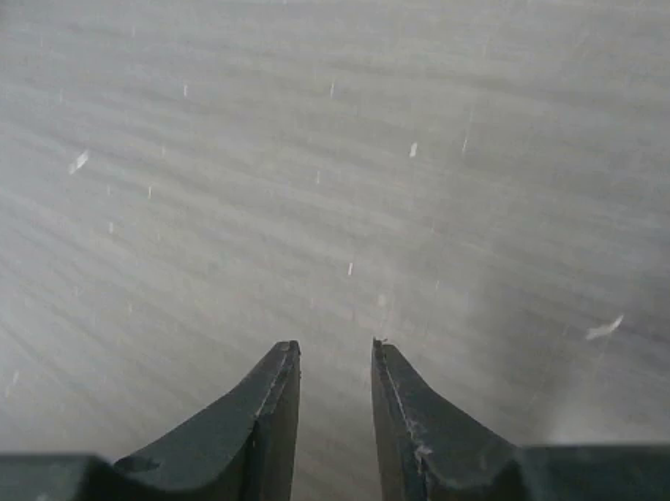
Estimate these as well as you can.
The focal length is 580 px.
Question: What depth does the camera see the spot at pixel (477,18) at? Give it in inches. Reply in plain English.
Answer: The spot at pixel (477,18) is at a depth of 8.9 in.

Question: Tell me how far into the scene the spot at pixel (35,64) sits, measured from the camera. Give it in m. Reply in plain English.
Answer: The estimated depth of the spot at pixel (35,64) from the camera is 0.436 m.

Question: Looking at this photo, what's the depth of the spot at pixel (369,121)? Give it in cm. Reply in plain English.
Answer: Relative to the camera, the spot at pixel (369,121) sits at a depth of 25.4 cm.

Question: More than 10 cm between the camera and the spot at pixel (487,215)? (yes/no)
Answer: Yes.

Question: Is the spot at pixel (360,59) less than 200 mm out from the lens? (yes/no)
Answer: No.

